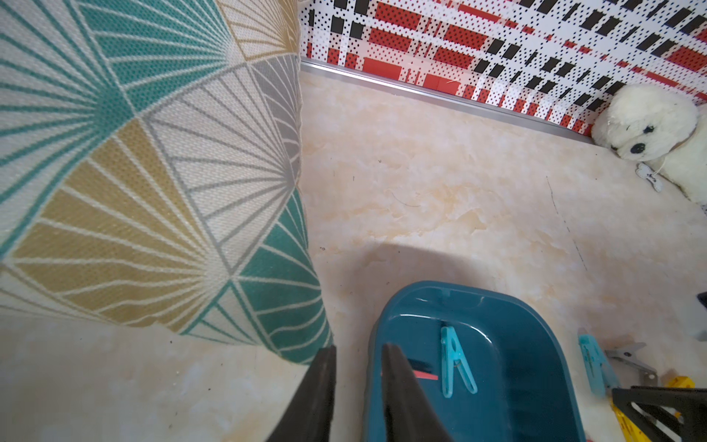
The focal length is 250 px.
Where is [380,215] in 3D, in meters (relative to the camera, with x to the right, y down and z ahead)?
(0.029, -0.004, 0.304)

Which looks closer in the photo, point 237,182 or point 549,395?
point 237,182

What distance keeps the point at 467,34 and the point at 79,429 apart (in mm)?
596

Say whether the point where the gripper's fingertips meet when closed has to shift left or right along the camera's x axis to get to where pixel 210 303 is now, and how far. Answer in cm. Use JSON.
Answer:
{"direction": "left", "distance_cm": 6.9}

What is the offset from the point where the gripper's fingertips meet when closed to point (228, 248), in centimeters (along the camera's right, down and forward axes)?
(-6.0, -3.7, 2.0)

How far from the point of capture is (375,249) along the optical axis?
284 mm

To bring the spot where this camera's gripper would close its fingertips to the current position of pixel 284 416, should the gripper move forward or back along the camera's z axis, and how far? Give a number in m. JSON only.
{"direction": "back", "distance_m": 0.033}

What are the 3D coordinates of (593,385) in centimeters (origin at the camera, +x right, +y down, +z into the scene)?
(26.2, 17.3, 27.5)

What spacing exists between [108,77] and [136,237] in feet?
0.215

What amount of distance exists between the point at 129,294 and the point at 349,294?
17.7 cm

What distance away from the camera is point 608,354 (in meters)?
0.297

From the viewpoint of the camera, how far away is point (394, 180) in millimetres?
332

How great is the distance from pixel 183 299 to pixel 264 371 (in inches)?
5.04

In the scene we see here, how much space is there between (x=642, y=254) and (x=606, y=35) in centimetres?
32.6

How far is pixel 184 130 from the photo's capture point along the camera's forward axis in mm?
116

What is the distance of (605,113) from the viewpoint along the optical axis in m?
0.471

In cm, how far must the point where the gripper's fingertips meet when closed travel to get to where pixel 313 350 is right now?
5.0

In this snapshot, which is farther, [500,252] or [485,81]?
[485,81]

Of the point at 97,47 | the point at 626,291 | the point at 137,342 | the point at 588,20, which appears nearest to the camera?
the point at 97,47

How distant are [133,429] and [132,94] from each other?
0.697 ft

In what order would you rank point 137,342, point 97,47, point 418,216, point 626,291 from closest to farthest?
1. point 97,47
2. point 137,342
3. point 418,216
4. point 626,291

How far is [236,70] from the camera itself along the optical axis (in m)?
0.147

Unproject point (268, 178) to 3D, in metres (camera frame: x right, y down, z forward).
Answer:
(-0.049, -0.021, 0.138)

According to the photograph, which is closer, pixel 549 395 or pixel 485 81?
pixel 549 395

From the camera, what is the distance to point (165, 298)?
4.42 inches

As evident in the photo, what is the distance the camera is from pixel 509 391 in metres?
0.246

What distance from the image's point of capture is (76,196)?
0.097 m
